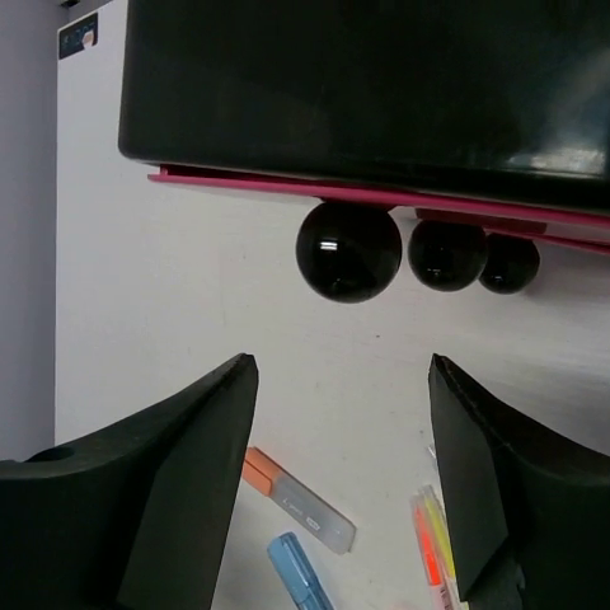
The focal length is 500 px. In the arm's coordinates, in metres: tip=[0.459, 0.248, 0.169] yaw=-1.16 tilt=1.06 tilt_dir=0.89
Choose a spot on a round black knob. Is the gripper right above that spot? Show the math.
Round black knob: at (347, 244)
Spot straight below the gripper: (531, 344)
Offset right in the picture ≈ 0.010 m (measured parallel to the ground, though from here the point appears left of the landing spot)
Offset up in the picture ≈ 0.036 m
Picture right, in the arm's axes = (cos(yaw), sin(yaw)) = (cos(-1.16), sin(-1.16)) = (0.399, -0.917)
Picture up, in the arm's axes = (-sin(yaw), cos(yaw)) = (0.917, 0.399)
Move = offset right · picture right + offset up · picture up = 0.010 · (0.399, -0.917) + 0.036 · (0.917, 0.399) = (0.037, 0.005) m
Target = tip + move = (0.459, 0.248) + (0.037, 0.005) = (0.496, 0.253) m
Length of the move = √(0.037² + 0.005²) = 0.037 m
Lined up (within 0.02 m)? 0.037 ≥ 0.02, so no
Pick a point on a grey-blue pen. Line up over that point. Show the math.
Grey-blue pen: at (289, 558)
Spot straight below the gripper: (531, 344)
Offset right in the picture ≈ -0.182 m
Offset up in the picture ≈ -0.170 m
Picture right, in the arm's axes = (cos(yaw), sin(yaw)) = (cos(-1.16), sin(-1.16)) = (0.399, -0.917)
Picture up, in the arm's axes = (-sin(yaw), cos(yaw)) = (0.917, 0.399)
Move = offset right · picture right + offset up · picture up = -0.182 · (0.399, -0.917) + (-0.170) · (0.917, 0.399) = (-0.229, 0.099) m
Target = tip + move = (0.459, 0.248) + (-0.229, 0.099) = (0.230, 0.347) m
Length of the move = √((-0.229)² + 0.099²) = 0.249 m
Lined up to begin with (within 0.02 m)? 0.249 ≥ 0.02, so no
